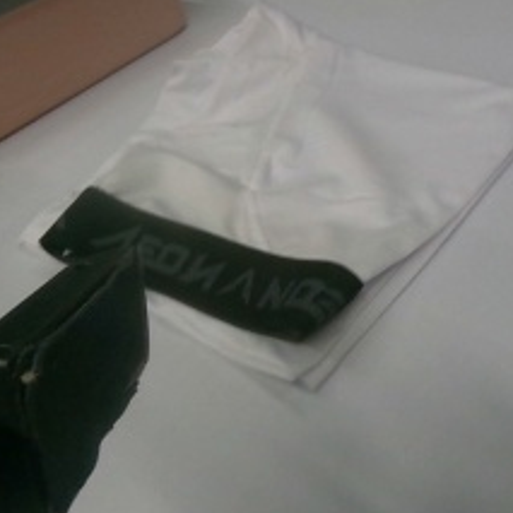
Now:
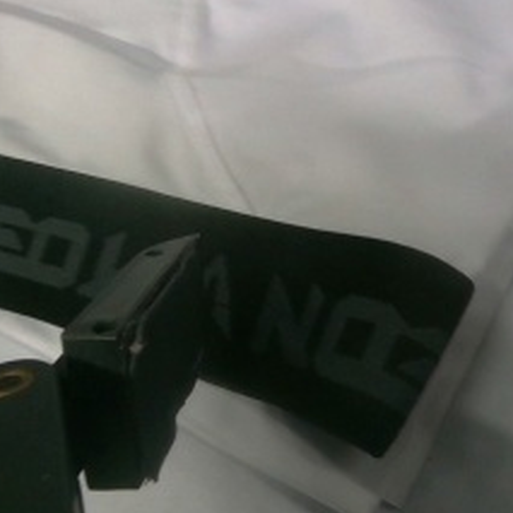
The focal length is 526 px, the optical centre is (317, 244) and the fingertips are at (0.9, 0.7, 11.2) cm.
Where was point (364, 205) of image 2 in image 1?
[323, 252]
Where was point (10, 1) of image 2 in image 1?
[173, 149]
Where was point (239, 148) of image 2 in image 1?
[272, 225]
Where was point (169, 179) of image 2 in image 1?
[234, 234]
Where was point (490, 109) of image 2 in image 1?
[395, 222]
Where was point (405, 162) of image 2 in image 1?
[348, 238]
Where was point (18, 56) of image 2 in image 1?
[172, 173]
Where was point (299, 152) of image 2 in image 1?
[300, 230]
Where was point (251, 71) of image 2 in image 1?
[285, 194]
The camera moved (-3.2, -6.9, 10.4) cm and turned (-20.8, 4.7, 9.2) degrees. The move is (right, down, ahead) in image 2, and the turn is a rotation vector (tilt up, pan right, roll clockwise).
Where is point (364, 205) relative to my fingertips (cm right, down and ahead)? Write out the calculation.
Same point in image 1: (323, 252)
Lens distortion: small
Corrected for the turn = (323, 252) rotated by (20.8, -4.7, -9.2) degrees = (264, 56)
Disparity in y = 56 - 205 = -149 px
Pixels from centre = 56 - 244 = -188 px
Depth = (focal length * move down - pixels from centre * move ahead) / disparity = (526 * (-6.9) - (-188) * 10.4) / (-149) = (-3629.4 - (-1955.2)) / (-149) = -1674.2 / (-149) = 11.2 cm
Right of the camera = (x - centre x) * depth / focal length = (364 - 317) * 11.2 / 526 = 1.0 cm
Down from the camera = (y - centre y) * depth / focal length = (205 - 244) * 11.2 / 526 = -0.8 cm
Offset = (right, down, depth) - fingertips = (1.0, -0.8, 11.2) - (0.9, 0.7, 11.2) = (0.1, -1.5, 0.0) cm
Between the fingers? maybe
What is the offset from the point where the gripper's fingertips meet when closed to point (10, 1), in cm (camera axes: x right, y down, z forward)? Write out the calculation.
Same point in image 1: (173, 149)
Lens distortion: small
Corrected for the turn = (173, 149) rotated by (20.8, -4.7, -9.2) degrees = (68, -44)
Disparity in x = 68 - 10 = 58 px
Pixels from centre = 68 - 317 = -249 px
Depth = (focal length * move right - pixels from centre * move ahead) / disparity = (526 * (-3.2) - (-249) * 10.4) / 58 = (-1683.2 - (-2589.6)) / 58 = 906.4 / 58 = 15.6 cm
Right of the camera: about -9.2 cm
Down from the camera: about -7.4 cm
Offset = (right, down, depth) - fingertips = (-9.2, -7.4, 15.6) - (0.9, 0.7, 11.2) = (-10.1, -8.1, 4.4) cm
Between the fingers? no
